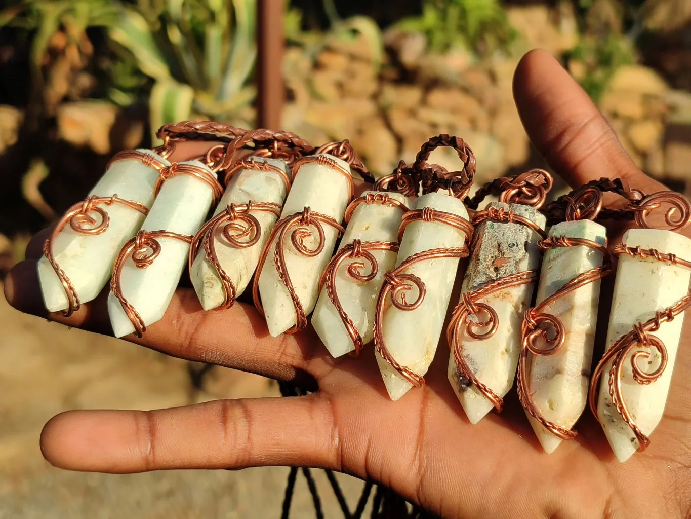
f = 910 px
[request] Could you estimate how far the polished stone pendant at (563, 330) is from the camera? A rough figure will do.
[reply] 8 inches.
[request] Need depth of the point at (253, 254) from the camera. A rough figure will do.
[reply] 9 inches.
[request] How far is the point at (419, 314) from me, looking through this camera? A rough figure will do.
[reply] 8 inches.
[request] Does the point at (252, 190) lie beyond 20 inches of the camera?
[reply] No.
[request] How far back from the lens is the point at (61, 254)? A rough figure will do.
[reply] 9 inches.
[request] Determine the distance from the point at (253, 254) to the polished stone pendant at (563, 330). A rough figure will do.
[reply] 3 inches.
